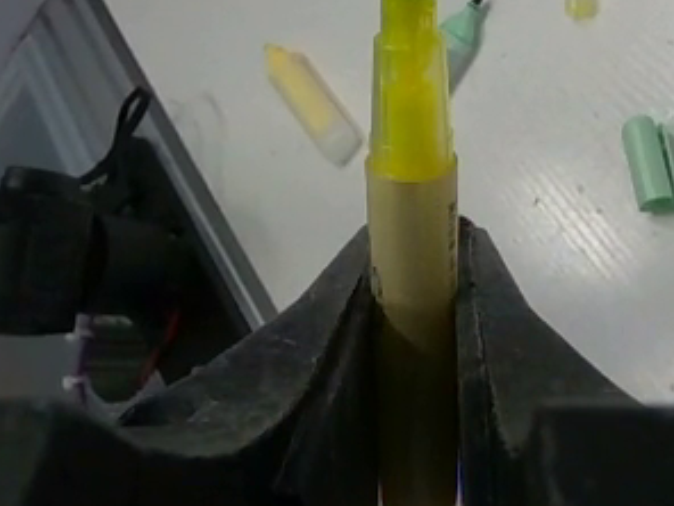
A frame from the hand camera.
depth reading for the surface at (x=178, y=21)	64.2 cm
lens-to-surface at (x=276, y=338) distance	10.0 cm
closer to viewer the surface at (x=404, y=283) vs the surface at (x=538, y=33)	the surface at (x=404, y=283)
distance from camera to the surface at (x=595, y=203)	40.8 cm
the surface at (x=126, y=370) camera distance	61.3 cm
